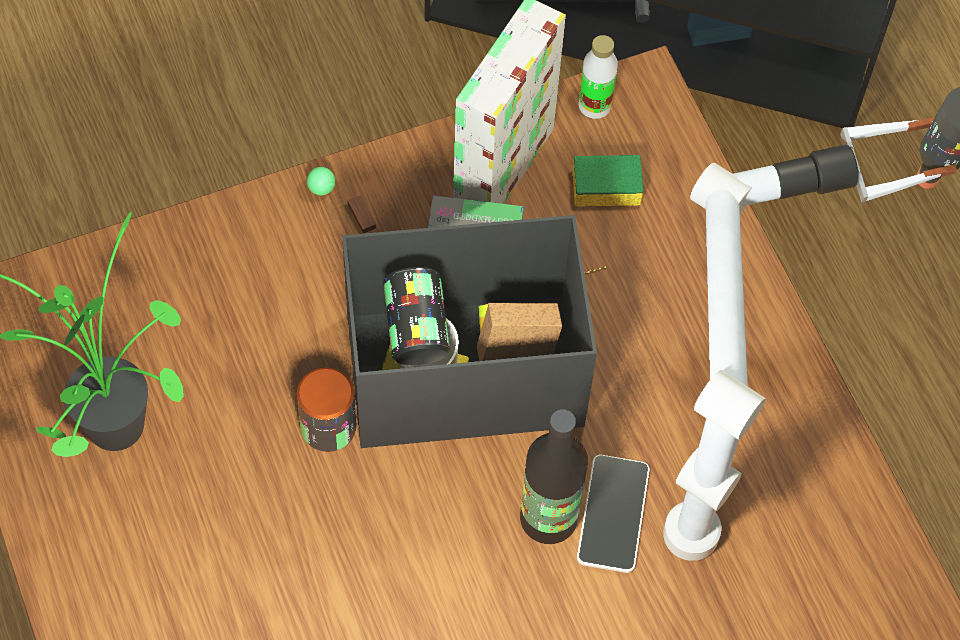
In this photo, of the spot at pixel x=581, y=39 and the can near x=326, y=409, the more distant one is the spot at pixel x=581, y=39.
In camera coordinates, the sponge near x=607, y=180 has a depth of 2.93 m.
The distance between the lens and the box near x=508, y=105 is 2.72 m.
